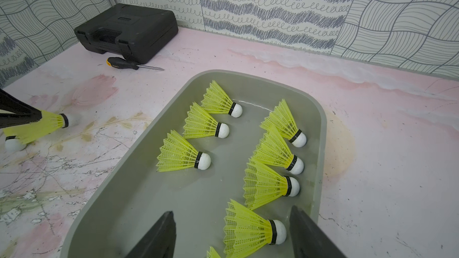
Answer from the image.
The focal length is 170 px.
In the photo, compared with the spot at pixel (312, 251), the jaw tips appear higher.
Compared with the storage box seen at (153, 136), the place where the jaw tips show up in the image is lower.
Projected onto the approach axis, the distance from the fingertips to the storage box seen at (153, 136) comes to 0.18m.
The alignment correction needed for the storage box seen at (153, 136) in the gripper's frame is 0.13m left and 0.06m down.
